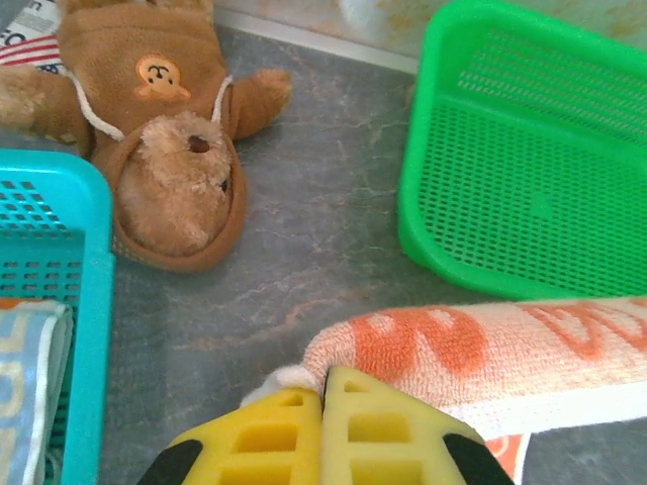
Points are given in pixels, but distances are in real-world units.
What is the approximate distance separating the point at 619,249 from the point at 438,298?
225 mm

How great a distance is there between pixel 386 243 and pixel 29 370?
0.29 meters

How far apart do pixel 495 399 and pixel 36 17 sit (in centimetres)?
42.7

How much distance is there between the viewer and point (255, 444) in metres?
0.07

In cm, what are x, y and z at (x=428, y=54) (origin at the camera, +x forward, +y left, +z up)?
(32.4, -9.0, 15.5)

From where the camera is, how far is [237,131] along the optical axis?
1.096ft

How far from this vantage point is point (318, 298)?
356 mm

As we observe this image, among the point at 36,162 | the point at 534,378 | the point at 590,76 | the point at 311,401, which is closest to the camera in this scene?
the point at 311,401

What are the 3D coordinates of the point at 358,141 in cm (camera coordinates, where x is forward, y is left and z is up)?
(40.2, -4.0, 10.3)

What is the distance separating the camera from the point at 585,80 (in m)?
0.40

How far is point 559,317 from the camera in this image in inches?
4.55

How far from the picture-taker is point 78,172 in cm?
23.7

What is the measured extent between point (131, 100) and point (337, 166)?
19.0cm

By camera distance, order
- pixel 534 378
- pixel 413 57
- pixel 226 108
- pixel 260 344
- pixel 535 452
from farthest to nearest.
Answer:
pixel 413 57 → pixel 535 452 → pixel 260 344 → pixel 226 108 → pixel 534 378

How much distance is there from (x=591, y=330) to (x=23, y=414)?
1.030 ft

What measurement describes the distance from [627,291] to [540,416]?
41.6 centimetres

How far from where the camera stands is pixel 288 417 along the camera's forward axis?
2.66 inches

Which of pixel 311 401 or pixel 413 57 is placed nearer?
pixel 311 401

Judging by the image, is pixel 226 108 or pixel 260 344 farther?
pixel 260 344

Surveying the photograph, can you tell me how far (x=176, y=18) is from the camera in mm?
301

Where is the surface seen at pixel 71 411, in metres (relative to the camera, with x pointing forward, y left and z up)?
(0.209, 0.131, -0.089)

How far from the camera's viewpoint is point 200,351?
0.33 m
